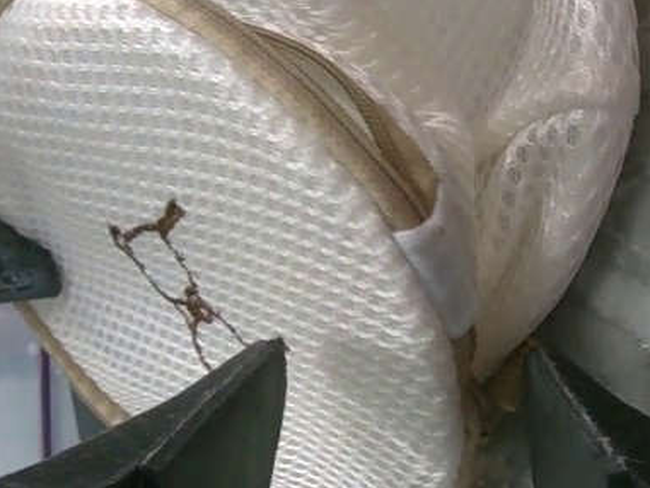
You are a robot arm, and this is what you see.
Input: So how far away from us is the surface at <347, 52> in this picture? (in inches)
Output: Maybe 5.0 in.
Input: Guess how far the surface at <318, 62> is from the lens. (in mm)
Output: It's about 127 mm away.
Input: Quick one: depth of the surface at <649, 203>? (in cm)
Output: 13.6 cm or so.
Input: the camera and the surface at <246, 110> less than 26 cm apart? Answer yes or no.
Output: Yes
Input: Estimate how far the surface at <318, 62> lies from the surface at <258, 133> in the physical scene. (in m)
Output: Straight line: 0.016 m.
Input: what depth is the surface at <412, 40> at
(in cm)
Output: Roughly 13.2 cm.
